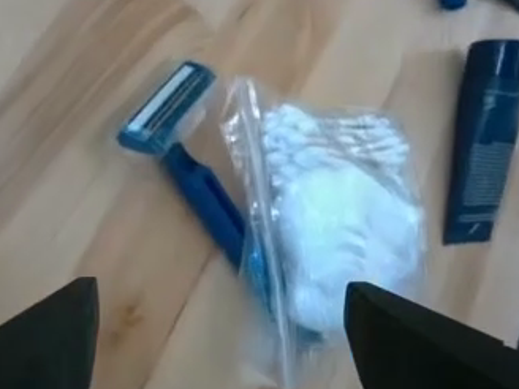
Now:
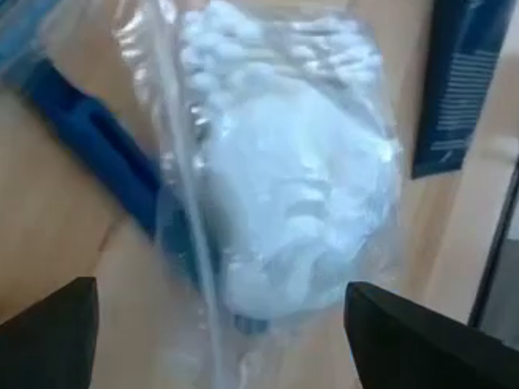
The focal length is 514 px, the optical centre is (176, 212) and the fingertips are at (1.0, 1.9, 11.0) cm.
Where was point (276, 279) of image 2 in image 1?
[326, 299]
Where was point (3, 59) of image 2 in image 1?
[160, 140]
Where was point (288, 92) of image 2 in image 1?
[336, 168]
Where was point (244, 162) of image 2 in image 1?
[305, 213]
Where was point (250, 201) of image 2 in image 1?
[309, 240]
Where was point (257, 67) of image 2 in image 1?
[314, 149]
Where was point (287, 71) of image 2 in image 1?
[335, 154]
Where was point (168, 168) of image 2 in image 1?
[253, 213]
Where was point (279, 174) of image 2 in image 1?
[329, 224]
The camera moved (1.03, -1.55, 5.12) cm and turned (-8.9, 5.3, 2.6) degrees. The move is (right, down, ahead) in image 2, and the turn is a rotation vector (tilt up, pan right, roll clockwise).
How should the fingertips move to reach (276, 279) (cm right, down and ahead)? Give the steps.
Match in image 1: (326, 299)
Lens distortion: small
With the camera's turn undone = (326, 299) rotated by (8.9, -5.3, -2.6) degrees = (276, 212)
Shift in y = 212 - 279 = -67 px
Pixels from centre = 212 - 212 = 0 px
Depth = (focal length * move down - pixels from centre * move ahead) / shift = (514 * (-1.55) - 0 * 5.12) / (-67) = (-796.7 - 0) / (-67) = -796.7 / (-67) = 11.9 cm
Right of the camera = (x - centre x) * depth / focal length = (276 - 176) * 11.9 / 514 = 2.3 cm
Down from the camera = (y - centre y) * depth / focal length = (279 - 212) * 11.9 / 514 = 1.6 cm
From the fingertips = (right, down, depth) - fingertips = (2.3, 1.6, 11.9) - (1.0, 1.9, 11.0) = (1.3, -0.3, 0.9) cm
Between the fingers? maybe
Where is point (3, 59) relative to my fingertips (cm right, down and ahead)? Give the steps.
Match in image 1: (160, 140)
Lens distortion: small
With the camera's turn undone = (160, 140) rotated by (8.9, -5.3, -2.6) degrees = (105, 57)
Shift in x = 105 - 3 = 102 px
Pixels from centre = 105 - 176 = -71 px
Depth = (focal length * move right - pixels from centre * move ahead) / shift = (514 * 1.03 - (-71) * 5.12) / 102 = (529.42 - (-363.52)) / 102 = 892.94 / 102 = 8.8 cm
Right of the camera = (x - centre x) * depth / focal length = (3 - 176) * 8.8 / 514 = -3.0 cm
Down from the camera = (y - centre y) * depth / focal length = (59 - 212) * 8.8 / 514 = -2.6 cm
From the fingertips = (right, down, depth) - fingertips = (-3.0, -2.6, 8.8) - (1.0, 1.9, 11.0) = (-4.0, -4.5, -2.2) cm
Between the fingers? no
